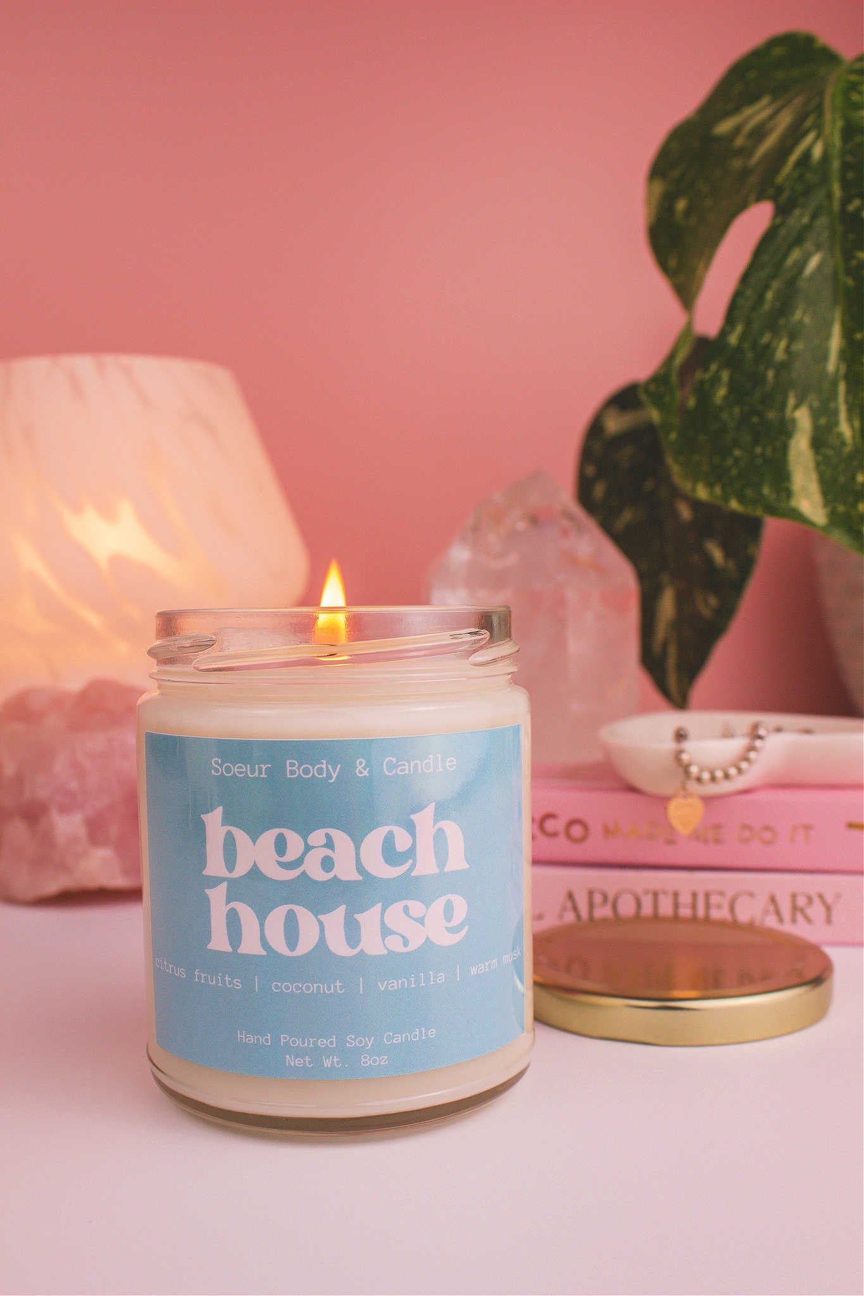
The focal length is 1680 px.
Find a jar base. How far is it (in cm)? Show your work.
Location: (335, 1120)
Opposite edges: (171, 1099), (523, 1073)
Apparent size = √((523 - 171)² + (1099 - 1073)²) = 353 px
Real size ≈ 6.7 cm
Depth = focal length · real size / apparent size = 1680 · 6.7 / 353 = 31.9 cm
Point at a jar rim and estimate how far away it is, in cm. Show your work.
Location: (326, 635)
Opposite edges: (156, 640), (508, 633)
Apparent size = √((508 - 156)² + (640 - 633)²) = 352 px
Real size ≈ 6.7 cm
Depth = focal length · real size / apparent size = 1680 · 6.7 / 352 = 32.0 cm
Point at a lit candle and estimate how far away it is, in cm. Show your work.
Location: (337, 862)
Opposite edges: (325, 586), (337, 1130)
Apparent size = √((337 - 325)² + (1130 - 586)²) = 544 px
Real size ≈ 10.3 cm
Depth = focal length · real size / apparent size = 1680 · 10.3 / 544 = 31.8 cm
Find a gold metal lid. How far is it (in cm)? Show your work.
Location: (679, 981)
Opposite edges: (534, 976), (829, 986)
Apparent size = √((829 - 534)² + (986 - 976)²) = 295 px
Real size ≈ 6.7 cm
Depth = focal length · real size / apparent size = 1680 · 6.7 / 295 = 38.2 cm
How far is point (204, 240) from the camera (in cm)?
64.7
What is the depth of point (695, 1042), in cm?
36.9
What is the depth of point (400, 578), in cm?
65.5
